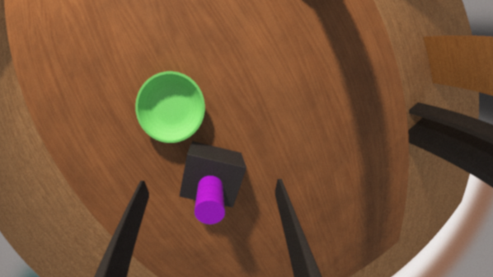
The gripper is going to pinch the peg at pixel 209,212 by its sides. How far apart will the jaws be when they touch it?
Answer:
approximately 3 centimetres
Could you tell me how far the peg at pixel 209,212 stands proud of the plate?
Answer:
approximately 5 centimetres
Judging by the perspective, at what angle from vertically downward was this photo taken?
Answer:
approximately 18°
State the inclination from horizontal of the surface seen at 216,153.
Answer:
approximately 90°
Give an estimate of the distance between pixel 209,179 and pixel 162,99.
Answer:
approximately 12 centimetres
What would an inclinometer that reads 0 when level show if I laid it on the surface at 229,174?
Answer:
approximately 0°
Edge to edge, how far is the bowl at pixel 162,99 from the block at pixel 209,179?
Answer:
approximately 1 centimetre
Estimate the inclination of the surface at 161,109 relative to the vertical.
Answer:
approximately 90°
